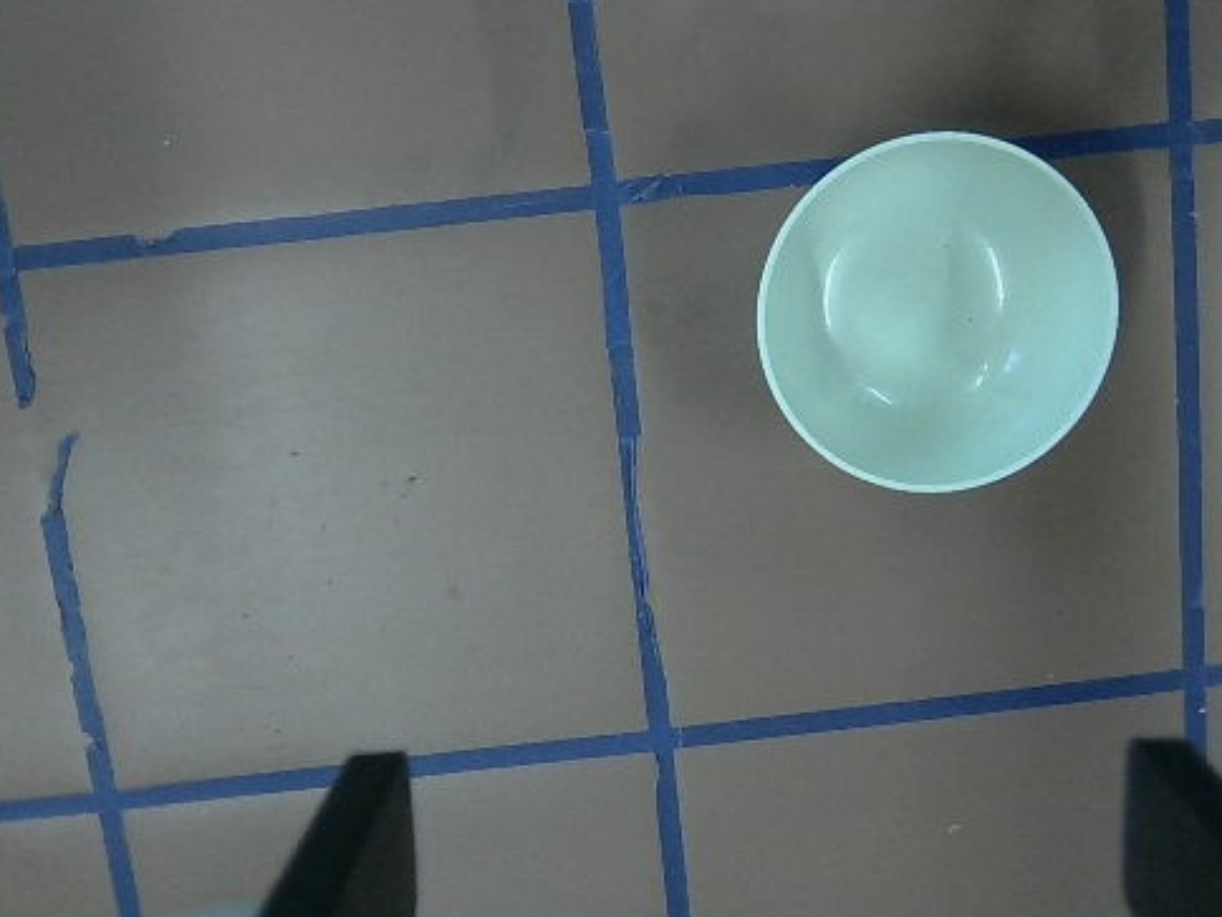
[request] Would a 7.4 centimeters slot accommodate the green bowl widthwise?
Options: No | Yes
[reply] No
